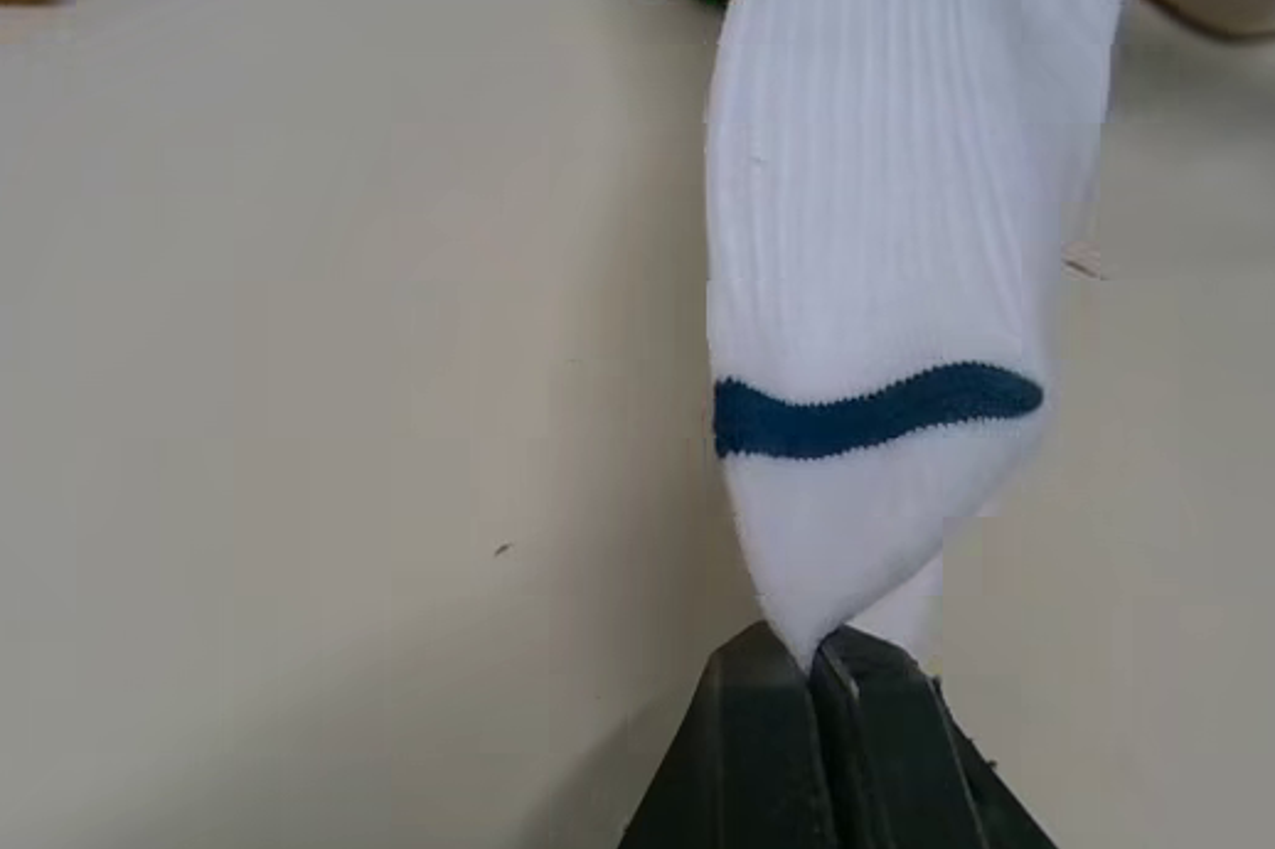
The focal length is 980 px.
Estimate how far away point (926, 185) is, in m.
0.116
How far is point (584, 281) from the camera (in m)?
0.155
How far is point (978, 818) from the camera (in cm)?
6.7
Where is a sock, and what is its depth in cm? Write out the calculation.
Location: (907, 114)
Edge pixels: (711, 272), (1044, 328)
Span in pixels = √((1044 - 711)² + (328 - 272)²) = 338 px
Actual span ≈ 3.9 cm
Distance from the camera = focal length × actual span / span in pixels = 980 × 3.9 / 338 = 11.3 cm
